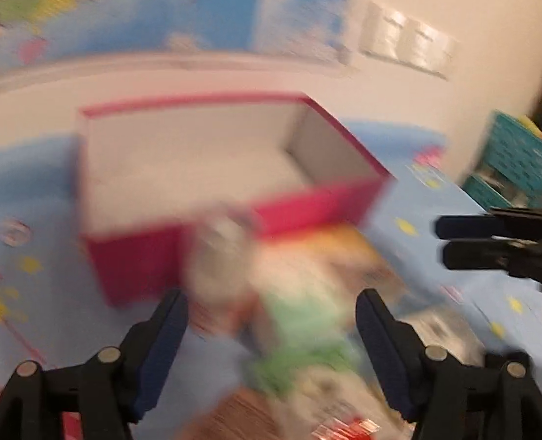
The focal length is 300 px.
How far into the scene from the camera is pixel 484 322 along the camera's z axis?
284 mm

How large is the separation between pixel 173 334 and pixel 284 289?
0.126 meters

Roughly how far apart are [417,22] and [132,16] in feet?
1.433

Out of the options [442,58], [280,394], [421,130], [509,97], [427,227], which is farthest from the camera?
[509,97]

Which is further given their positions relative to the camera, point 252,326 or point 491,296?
point 491,296

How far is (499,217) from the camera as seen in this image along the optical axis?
183 mm

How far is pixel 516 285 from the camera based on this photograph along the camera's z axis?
0.341 metres

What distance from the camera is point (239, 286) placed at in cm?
18.9

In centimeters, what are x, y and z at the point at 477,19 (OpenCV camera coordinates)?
(43.4, -41.9, 41.7)

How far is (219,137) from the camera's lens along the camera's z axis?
362mm

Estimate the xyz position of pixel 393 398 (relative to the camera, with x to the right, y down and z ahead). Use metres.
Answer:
(0.034, 0.050, 0.069)

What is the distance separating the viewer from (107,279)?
7.78 inches

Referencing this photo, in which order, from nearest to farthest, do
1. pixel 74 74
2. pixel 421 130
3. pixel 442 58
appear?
pixel 74 74, pixel 442 58, pixel 421 130

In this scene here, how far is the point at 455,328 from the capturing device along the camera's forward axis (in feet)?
0.773

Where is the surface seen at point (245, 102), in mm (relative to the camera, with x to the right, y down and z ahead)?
(-30, -142, 344)

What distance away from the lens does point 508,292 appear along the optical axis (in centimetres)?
32.8

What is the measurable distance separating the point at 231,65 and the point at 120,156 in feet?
0.582

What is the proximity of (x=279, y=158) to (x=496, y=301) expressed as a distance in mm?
371

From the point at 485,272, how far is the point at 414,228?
0.130m

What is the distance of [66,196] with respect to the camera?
1.015ft

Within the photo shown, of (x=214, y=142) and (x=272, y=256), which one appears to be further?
(x=214, y=142)

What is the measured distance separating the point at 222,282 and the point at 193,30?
0.947ft

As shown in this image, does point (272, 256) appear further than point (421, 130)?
No
